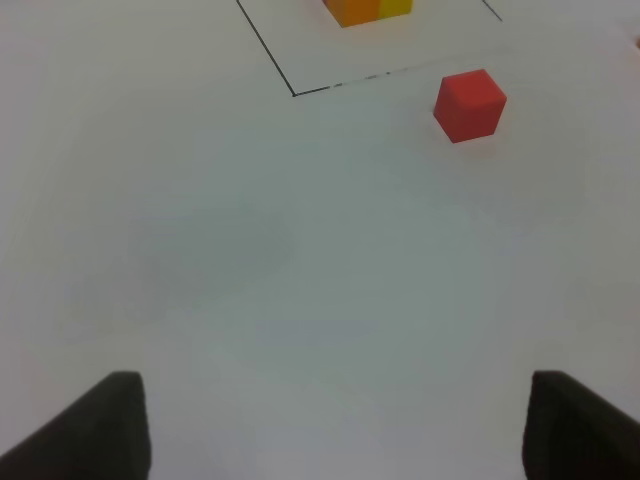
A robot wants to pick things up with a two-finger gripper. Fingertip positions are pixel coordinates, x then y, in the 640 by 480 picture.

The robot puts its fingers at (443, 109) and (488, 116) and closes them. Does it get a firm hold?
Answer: No

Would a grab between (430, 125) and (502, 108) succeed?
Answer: Yes

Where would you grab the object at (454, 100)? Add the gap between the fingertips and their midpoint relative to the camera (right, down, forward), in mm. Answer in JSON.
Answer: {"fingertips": [[426, 107], [505, 118]], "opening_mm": 66, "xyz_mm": [118, -110, 514]}

